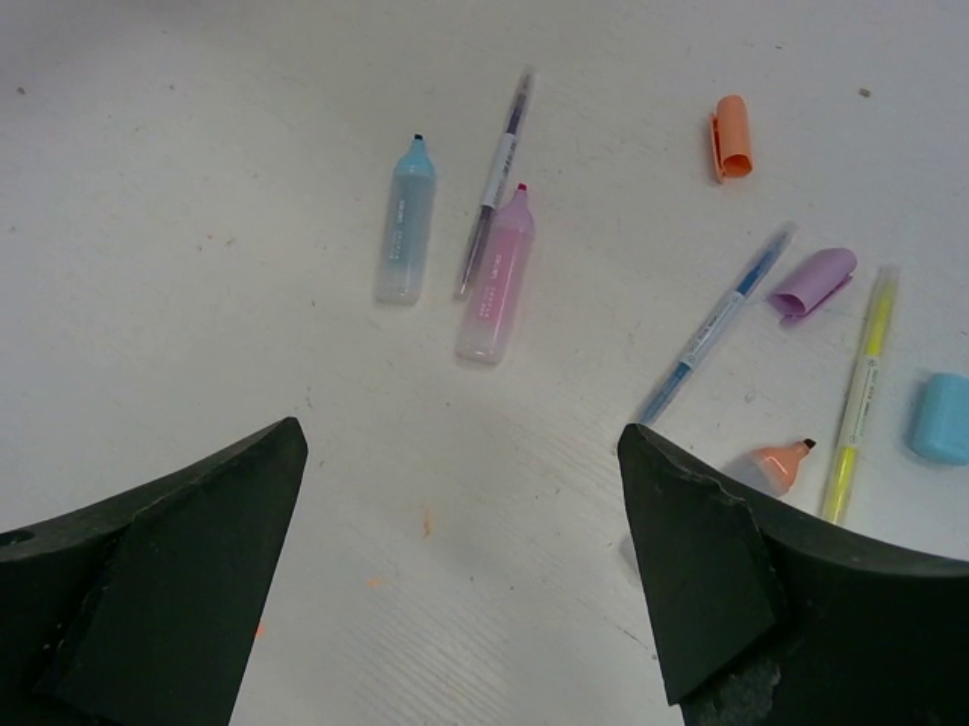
Measured across, the purple cap at (825,271) comes to 0.9 inches.
The yellow pen at (886,286) lies at roughly 12.0 inches from the camera.
From the lens, the purple cap at (825,271) is about 11.4 inches away.
In real life, the orange cap at (729,124) is about 1.7 inches long.
In this image, the depth of the orange cap at (729,124) is roughly 12.5 inches.
